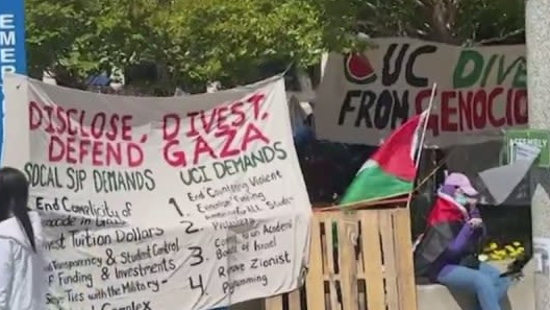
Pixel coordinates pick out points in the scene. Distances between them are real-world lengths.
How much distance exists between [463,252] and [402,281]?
0.50 m

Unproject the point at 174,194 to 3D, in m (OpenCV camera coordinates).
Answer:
(-0.70, 0.27, 7.03)

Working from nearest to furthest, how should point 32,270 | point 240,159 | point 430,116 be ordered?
point 32,270 → point 240,159 → point 430,116

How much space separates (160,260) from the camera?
684 centimetres

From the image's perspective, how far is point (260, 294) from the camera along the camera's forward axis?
7.17m

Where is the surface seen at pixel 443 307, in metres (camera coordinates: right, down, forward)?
(1.25, 1.12, 7.73)

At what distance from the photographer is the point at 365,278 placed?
7441 millimetres

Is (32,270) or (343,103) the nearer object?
(32,270)

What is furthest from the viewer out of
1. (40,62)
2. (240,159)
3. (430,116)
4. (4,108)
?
(40,62)

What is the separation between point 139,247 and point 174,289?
1.26 ft

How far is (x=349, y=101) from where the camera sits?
9.63 m

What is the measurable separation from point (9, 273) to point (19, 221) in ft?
0.92

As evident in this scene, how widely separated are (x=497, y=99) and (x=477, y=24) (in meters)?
1.92

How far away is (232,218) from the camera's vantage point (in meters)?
7.18

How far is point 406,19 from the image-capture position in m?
11.0

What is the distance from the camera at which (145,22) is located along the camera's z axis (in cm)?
2185

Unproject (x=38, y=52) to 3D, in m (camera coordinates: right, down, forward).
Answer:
(-5.76, -2.47, 24.33)

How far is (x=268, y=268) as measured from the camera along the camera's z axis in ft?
23.7

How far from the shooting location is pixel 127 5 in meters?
22.0

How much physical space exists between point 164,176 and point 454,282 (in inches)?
89.0

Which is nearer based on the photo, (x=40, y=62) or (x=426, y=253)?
(x=426, y=253)

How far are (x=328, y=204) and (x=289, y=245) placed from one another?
3898 millimetres
